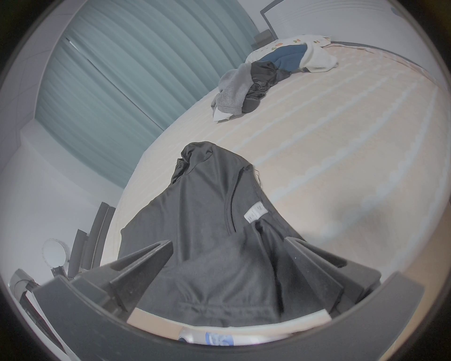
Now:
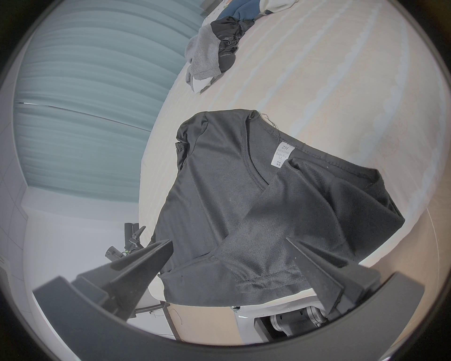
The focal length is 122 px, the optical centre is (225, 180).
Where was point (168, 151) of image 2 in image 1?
[170, 159]
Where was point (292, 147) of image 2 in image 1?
[266, 210]
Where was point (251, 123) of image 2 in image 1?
[244, 173]
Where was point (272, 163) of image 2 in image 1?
[245, 216]
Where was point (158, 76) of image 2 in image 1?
[191, 85]
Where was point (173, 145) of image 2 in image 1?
[176, 158]
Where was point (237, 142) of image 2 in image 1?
[227, 185]
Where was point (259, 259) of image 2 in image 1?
[204, 289]
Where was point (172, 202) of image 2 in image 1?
[153, 208]
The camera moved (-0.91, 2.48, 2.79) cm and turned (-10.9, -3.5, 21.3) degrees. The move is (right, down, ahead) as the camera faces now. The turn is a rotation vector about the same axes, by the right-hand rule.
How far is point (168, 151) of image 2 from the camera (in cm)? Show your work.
Same point in image 1: (170, 159)
Lens distortion: small
With the camera's turn undone = (170, 159) rotated by (10.9, 3.5, -21.3) degrees = (169, 156)
Shift in y = 156 − 151 = 5 px, too small to triangulate
Depth ≈ 48.1 cm
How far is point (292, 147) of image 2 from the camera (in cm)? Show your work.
Same point in image 1: (266, 210)
Lens distortion: too large to triangulate
Depth ≈ 12.9 cm
